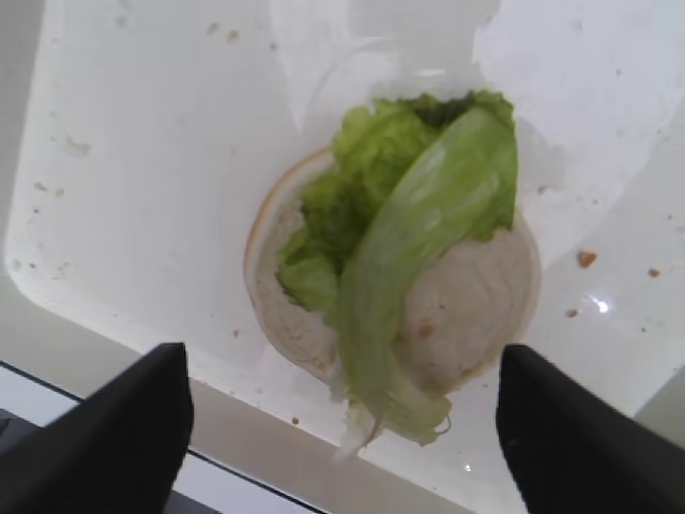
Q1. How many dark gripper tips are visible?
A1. Two tips

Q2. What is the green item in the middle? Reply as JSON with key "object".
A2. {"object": "lettuce leaf"}

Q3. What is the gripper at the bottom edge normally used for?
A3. It is used for grasping and picking up objects.

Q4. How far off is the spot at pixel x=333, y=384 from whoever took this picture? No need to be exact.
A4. about 0.18 m

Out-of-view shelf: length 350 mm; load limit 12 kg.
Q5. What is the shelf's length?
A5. The shelf's length is given as 350 mm.

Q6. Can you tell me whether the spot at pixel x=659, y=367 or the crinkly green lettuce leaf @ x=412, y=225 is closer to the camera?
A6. the crinkly green lettuce leaf @ x=412, y=225

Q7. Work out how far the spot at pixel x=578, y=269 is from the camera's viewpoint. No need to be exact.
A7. about 0.17 m

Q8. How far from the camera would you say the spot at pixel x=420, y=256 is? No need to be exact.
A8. about 0.14 m

